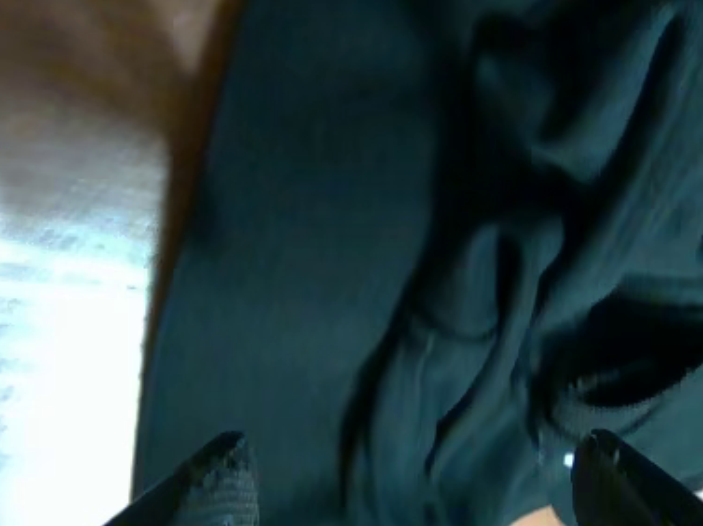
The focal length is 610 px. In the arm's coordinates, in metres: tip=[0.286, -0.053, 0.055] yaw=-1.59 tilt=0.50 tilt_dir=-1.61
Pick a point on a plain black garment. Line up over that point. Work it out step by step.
Plain black garment: at (330, 211)
Where the gripper would land: (294, 292)
Error right in the image ≈ 0.011 m
Error up in the image ≈ 0.017 m
Image right, in the arm's axes = (cos(yaw), sin(yaw)) = (cos(-1.59), sin(-1.59)) = (-0.019, -1.000)
Image up, in the arm's axes = (-sin(yaw), cos(yaw)) = (1.000, -0.019)
Move = error right × image right + error up × image up = 0.011 × (-0.019, -1.000) + 0.017 × (1.000, -0.019) = (0.017, -0.011) m
Goal = tip + move = (0.286, -0.053) + (0.017, -0.011) = (0.303, -0.064) m
Distance to move = √(0.017² + (-0.011)²) = 0.02025 m
Lined up before moving (within 0.02 m)? 0.02025 ≥ 0.02, so no
